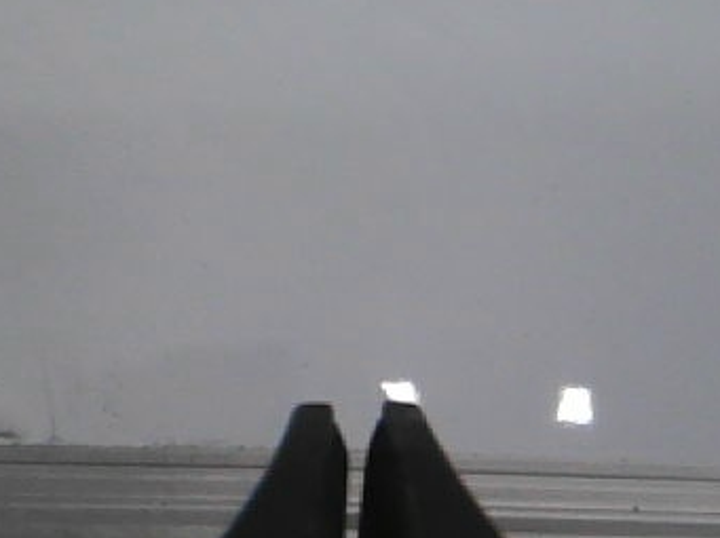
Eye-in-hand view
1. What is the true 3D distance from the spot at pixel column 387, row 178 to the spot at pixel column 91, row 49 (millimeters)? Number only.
54
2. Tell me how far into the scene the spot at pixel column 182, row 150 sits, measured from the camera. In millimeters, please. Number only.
173
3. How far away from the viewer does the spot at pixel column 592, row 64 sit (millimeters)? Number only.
174
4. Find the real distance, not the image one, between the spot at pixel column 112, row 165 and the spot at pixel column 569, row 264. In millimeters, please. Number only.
78
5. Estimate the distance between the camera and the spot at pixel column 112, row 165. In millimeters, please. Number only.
173
